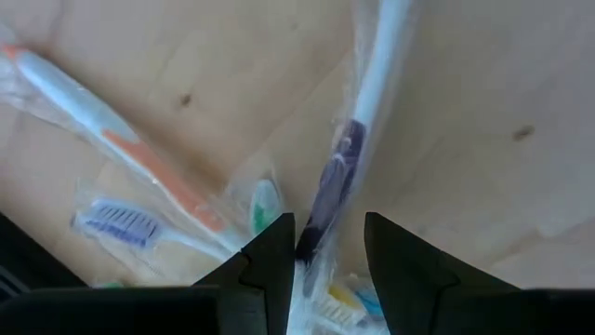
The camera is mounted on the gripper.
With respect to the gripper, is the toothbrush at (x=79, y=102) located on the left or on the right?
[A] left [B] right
[A]
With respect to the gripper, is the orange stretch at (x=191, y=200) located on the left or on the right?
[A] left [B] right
[A]
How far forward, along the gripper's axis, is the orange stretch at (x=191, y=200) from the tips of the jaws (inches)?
0.7 in
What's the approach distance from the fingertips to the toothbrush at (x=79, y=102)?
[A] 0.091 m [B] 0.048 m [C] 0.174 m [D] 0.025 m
[D]
